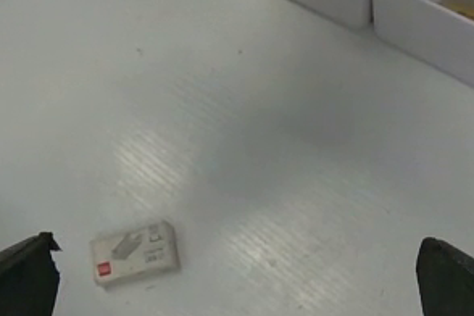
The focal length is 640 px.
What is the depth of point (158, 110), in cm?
45.6
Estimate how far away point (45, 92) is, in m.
0.478
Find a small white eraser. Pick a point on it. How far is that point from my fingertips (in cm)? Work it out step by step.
Where the fingertips would meet: pixel (234, 254), depth: about 14.9 cm
Small white eraser: pixel (139, 253), depth: about 40.8 cm
Forward = object depth - fingertip depth = 40.8 - 14.9 = 25.9 cm
Right of the fingertips: about -7.1 cm
Down from the fingertips: about 3.3 cm
Total distance = sqrt(forward^2 + right^2 + down^2) = sqrt(25.9^2 + (-7.1)^2 + 3.3^2) = 27.1 cm
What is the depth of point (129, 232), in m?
0.414
